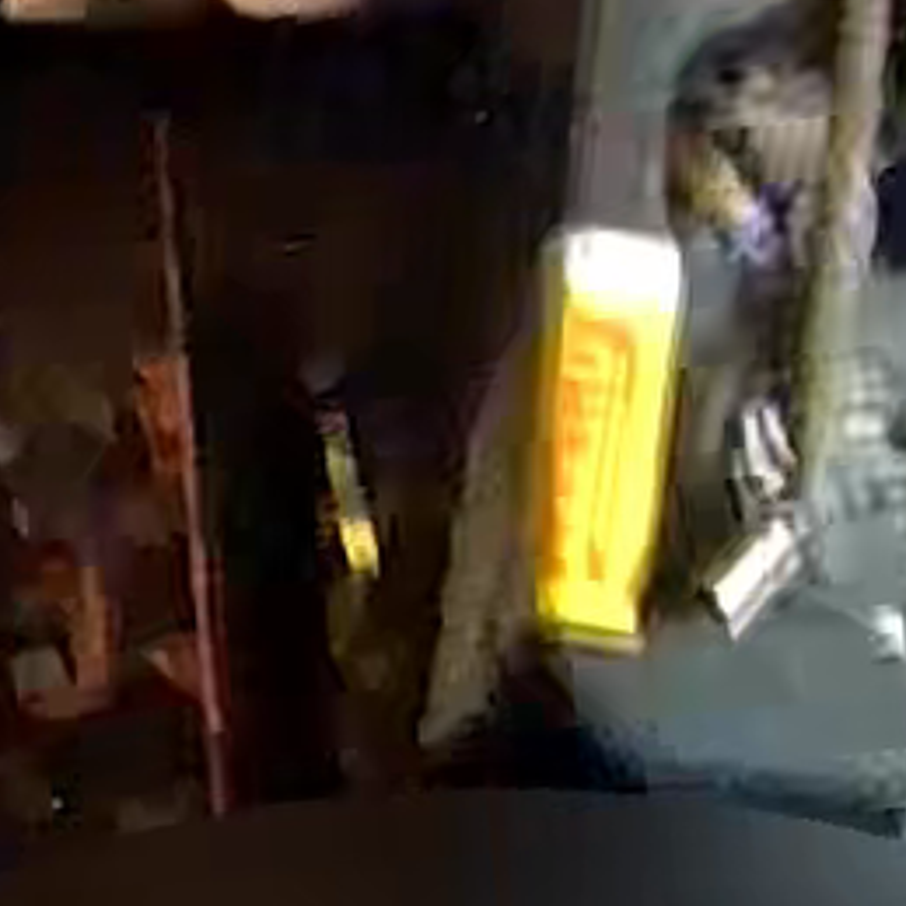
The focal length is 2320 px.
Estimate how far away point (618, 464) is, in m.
0.539
